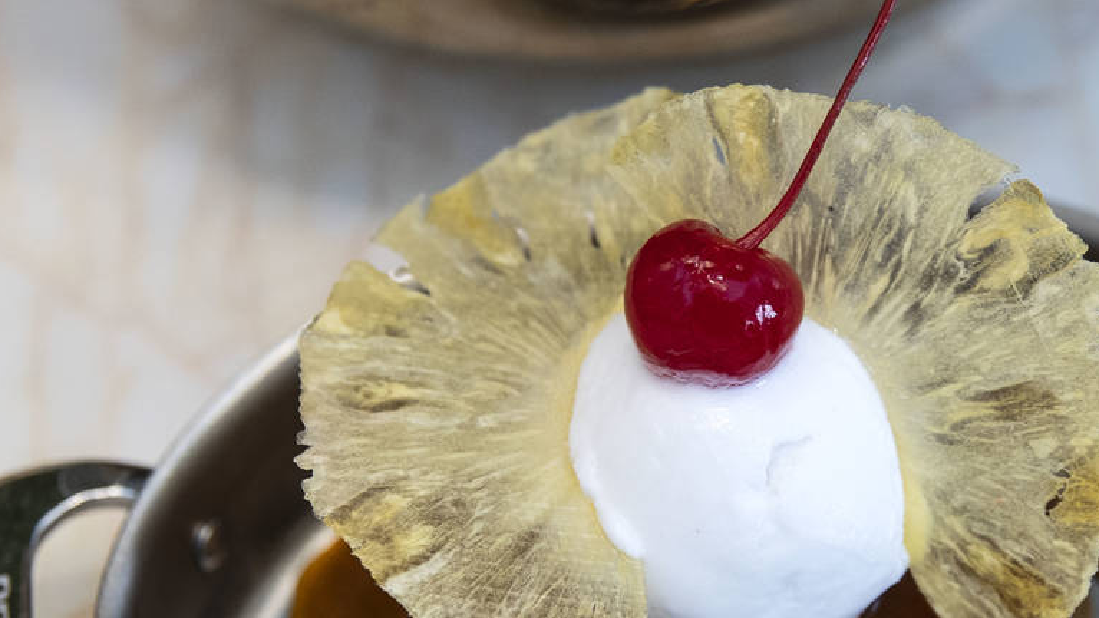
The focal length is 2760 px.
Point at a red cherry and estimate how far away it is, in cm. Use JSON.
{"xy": [709, 304], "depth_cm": 32.7}
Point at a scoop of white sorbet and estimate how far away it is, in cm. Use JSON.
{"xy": [743, 493], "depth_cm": 33.5}
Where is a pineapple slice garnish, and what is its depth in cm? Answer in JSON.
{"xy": [557, 273], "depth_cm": 37.3}
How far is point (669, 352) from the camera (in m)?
0.332
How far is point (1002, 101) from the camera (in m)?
0.494
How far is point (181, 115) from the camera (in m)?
0.508
